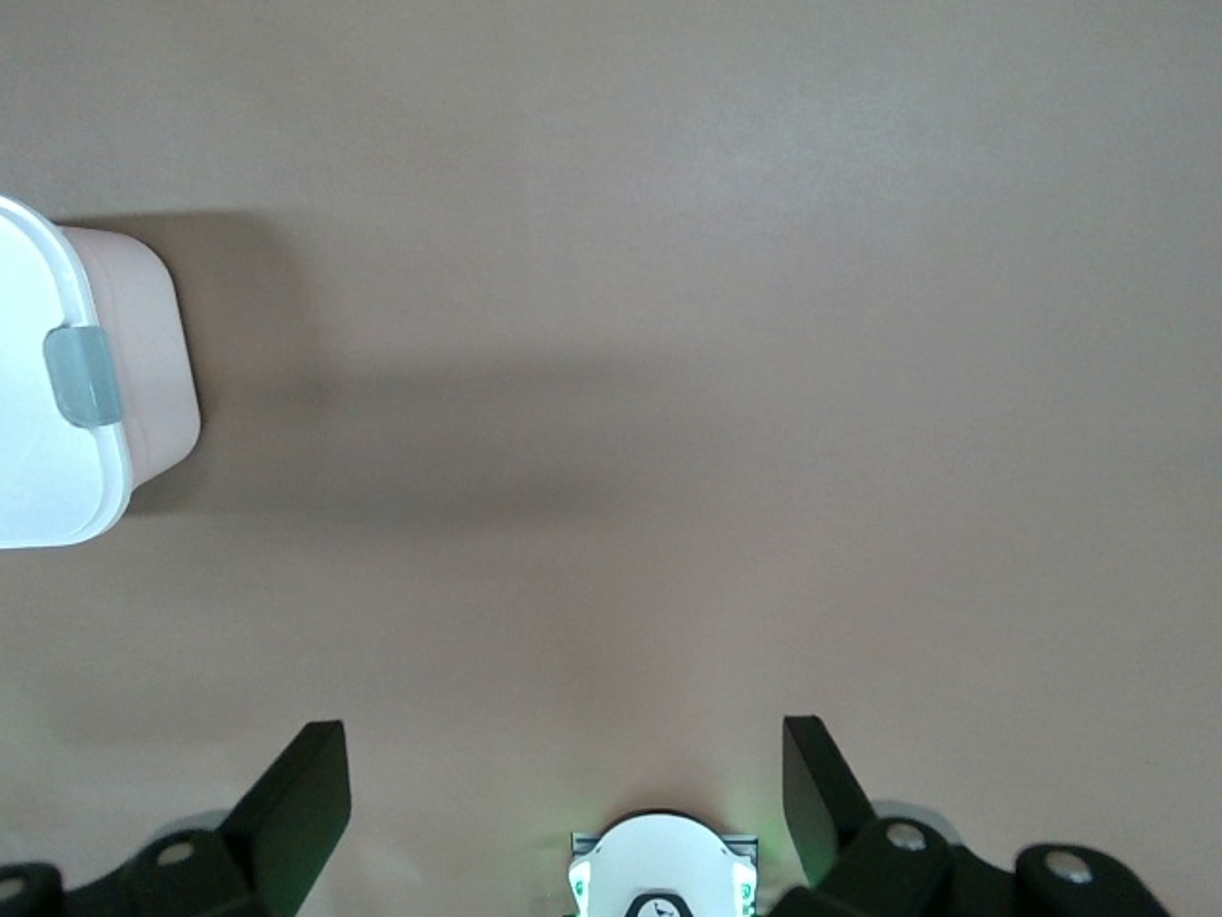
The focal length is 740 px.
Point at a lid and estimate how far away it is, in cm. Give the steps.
Position in the image: (65, 463)
Edge pixels: (65, 239), (65, 543)
Size in pixels = 543 - 239 = 304 px
Actual size ≈ 20.7 cm
Distance = focal length * actual size / size in pixels = 740 * 20.7 / 304 = 50.4 cm
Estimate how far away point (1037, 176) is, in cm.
54.6
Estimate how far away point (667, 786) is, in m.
0.72
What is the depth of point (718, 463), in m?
0.62
